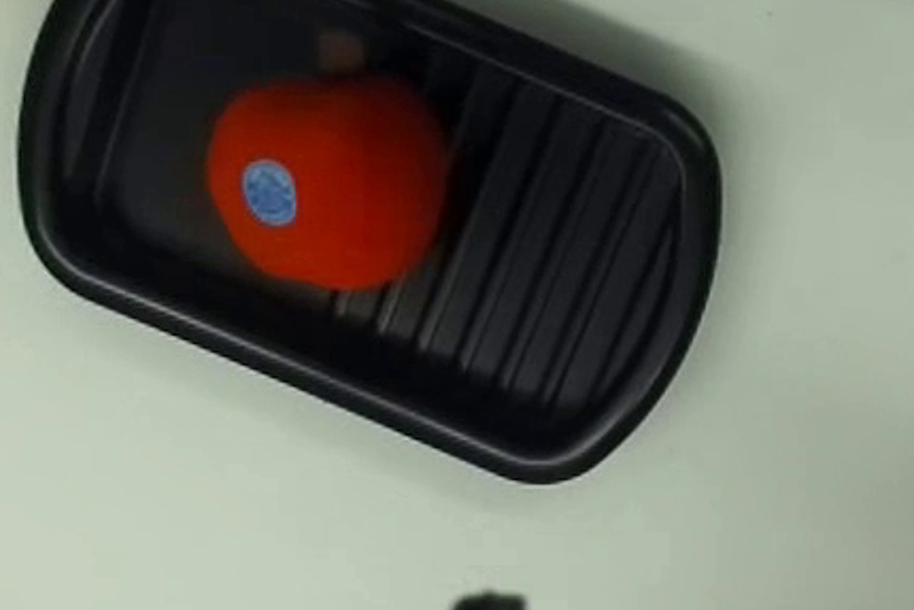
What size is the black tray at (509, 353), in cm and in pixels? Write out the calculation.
Actual span ≈ 25.5 cm
Edges: (36, 51), (691, 331)
Span in pixels = √((691 − 36)² + (331 − 51)²) = 712 px
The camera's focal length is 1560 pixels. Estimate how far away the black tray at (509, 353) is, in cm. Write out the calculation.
Depth = focal length × actual span / span in pixels = 1560 × 25.5 / 712 = 55.9 cm
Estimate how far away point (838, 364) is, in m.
0.589
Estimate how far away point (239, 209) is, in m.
0.523
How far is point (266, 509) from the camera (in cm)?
62.2
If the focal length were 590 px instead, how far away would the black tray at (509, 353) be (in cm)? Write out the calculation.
Depth = focal length × actual span / span in pixels = 590 × 25.5 / 712 = 21.1 cm
